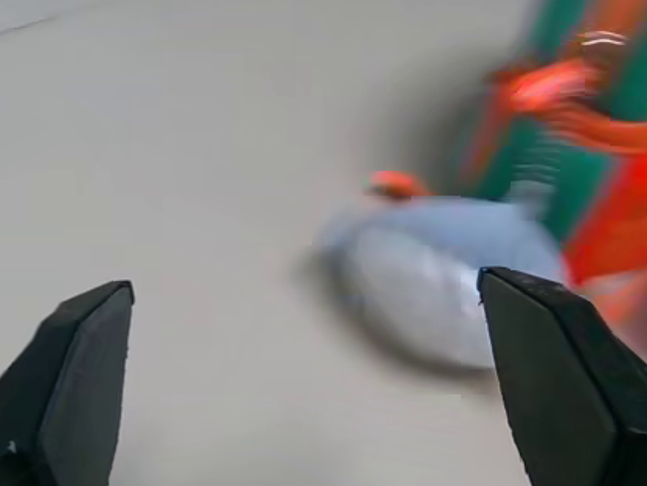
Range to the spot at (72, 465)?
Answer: 8.1 cm
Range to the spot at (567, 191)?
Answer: 28.4 cm
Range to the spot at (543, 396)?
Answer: 10.1 cm
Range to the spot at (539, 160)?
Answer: 29.0 cm
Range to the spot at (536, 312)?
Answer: 10.6 cm
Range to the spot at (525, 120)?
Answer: 29.2 cm
